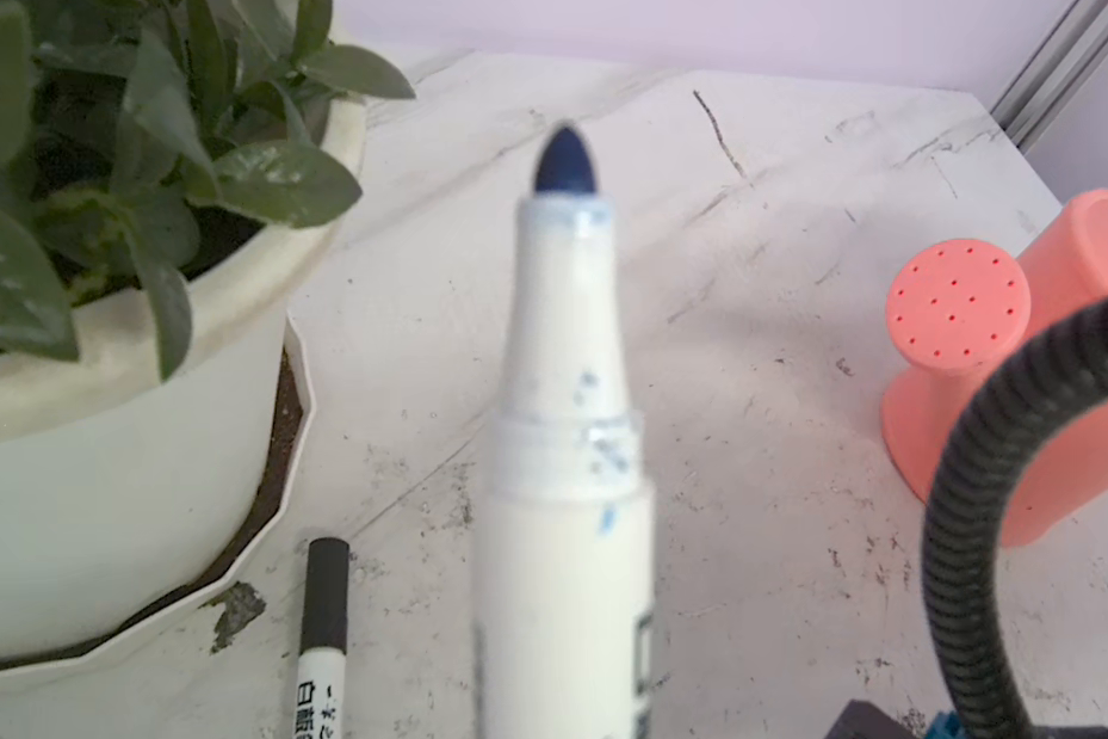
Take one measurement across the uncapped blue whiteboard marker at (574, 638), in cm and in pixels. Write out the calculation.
Real span ≈ 1.3 cm
Endpoints: (472, 638), (651, 638)
Apparent span = 651 − 472 = 179 px
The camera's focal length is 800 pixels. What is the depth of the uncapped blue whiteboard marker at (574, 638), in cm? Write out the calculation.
Depth = focal length × real span ÷ apparent span = 800 × 1.3 ÷ 179 = 5.8 cm
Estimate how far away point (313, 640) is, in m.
0.24
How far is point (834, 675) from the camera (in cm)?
30.5
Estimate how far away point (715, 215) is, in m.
0.43
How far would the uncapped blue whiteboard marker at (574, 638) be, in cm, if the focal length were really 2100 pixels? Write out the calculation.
Depth = focal length × real span ÷ apparent span = 2100 × 1.3 ÷ 179 = 15.3 cm
